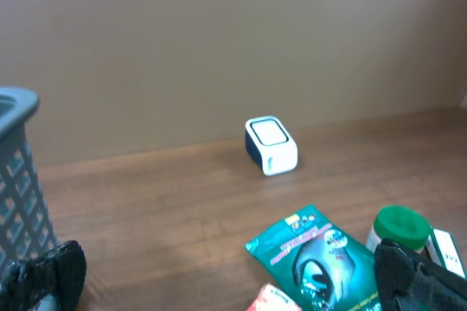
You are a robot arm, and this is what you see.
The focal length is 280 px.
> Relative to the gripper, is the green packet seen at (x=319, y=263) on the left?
No.
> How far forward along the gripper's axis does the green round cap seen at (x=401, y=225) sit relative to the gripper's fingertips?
23.1 cm or so.
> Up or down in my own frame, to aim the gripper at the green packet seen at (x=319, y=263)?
Move down.
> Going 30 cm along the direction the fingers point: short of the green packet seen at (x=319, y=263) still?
No.
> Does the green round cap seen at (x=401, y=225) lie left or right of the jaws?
right
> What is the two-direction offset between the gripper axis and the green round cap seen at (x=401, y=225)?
Shift 23.4 cm right and 18.1 cm down.
